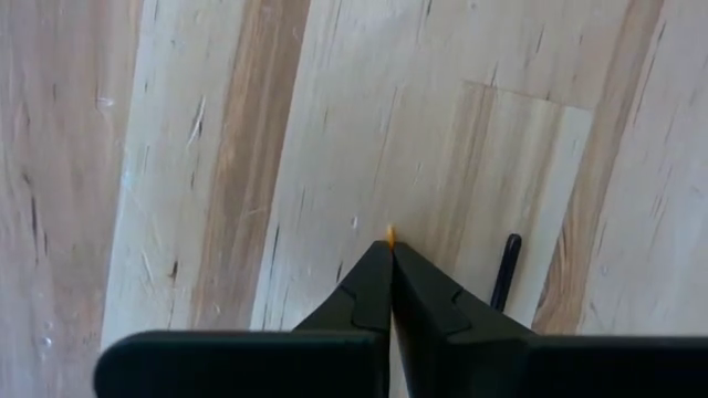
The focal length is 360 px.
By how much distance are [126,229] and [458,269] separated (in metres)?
0.100

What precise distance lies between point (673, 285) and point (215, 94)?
15.3 cm

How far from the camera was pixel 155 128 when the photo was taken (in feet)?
0.330

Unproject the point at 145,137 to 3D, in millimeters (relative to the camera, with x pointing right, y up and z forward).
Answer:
(-60, 18, 101)

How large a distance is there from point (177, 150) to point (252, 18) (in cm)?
4.2

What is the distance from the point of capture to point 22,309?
107 millimetres

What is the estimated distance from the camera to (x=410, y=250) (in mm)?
98

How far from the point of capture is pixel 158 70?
0.322 feet

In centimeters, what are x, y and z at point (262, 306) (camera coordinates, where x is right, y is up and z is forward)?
(-2.9, -3.2, 11.0)

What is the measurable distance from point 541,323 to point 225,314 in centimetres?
10.0

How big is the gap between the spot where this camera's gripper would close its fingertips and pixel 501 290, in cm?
3.6

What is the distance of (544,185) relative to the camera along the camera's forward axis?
107 millimetres

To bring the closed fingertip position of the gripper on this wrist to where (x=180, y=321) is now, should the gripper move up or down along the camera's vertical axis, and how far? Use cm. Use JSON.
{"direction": "down", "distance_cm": 1.8}

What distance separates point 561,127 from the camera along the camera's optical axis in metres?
0.104

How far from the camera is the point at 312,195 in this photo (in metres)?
0.105

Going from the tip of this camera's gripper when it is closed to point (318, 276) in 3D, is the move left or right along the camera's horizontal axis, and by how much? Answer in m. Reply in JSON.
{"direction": "left", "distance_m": 0.022}

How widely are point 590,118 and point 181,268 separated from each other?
0.423 ft

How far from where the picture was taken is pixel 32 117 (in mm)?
99

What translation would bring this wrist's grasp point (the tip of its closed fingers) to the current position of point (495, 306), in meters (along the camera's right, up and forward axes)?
(0.033, -0.014, 0.002)

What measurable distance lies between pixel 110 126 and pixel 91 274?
0.147 feet

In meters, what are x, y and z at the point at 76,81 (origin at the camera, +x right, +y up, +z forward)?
(-0.077, 0.033, 0.098)

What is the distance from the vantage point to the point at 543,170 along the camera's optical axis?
106mm
